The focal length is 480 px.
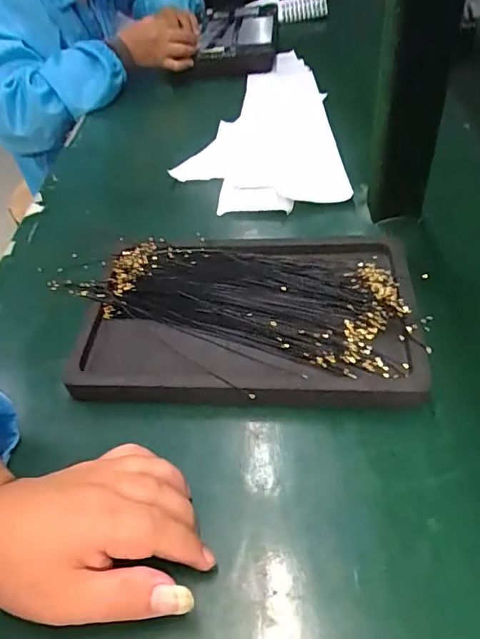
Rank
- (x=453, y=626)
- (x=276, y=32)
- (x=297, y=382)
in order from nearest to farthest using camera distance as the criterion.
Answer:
(x=453, y=626), (x=297, y=382), (x=276, y=32)

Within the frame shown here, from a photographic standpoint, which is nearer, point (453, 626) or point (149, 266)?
point (453, 626)

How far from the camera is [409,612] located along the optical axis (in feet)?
0.781

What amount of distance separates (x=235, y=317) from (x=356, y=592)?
0.197 meters

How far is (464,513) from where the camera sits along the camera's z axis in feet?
0.885

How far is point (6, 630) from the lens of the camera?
0.835ft

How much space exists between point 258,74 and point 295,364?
45.4cm

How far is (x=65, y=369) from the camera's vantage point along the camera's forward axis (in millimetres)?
365

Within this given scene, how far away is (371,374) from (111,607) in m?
0.201

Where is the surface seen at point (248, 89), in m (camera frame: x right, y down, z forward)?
(0.011, -0.279, 0.586)

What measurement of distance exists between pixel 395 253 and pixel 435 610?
0.249 metres

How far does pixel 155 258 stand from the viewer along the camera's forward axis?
403 mm

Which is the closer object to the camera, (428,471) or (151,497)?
(151,497)

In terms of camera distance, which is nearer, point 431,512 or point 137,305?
point 431,512

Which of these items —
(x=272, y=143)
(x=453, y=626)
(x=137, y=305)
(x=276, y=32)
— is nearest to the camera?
(x=453, y=626)

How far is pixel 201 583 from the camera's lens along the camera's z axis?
0.262 m

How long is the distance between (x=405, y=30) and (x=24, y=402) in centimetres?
36.8

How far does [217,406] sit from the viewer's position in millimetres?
324

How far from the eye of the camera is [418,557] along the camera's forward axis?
0.839 ft

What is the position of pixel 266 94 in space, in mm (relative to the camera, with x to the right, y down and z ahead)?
(33, -285, 613)

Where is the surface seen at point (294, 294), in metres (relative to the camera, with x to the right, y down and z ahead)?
(0.041, -0.019, 0.367)

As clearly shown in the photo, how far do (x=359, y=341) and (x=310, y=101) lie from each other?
1.492ft

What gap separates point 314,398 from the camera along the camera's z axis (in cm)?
31.5
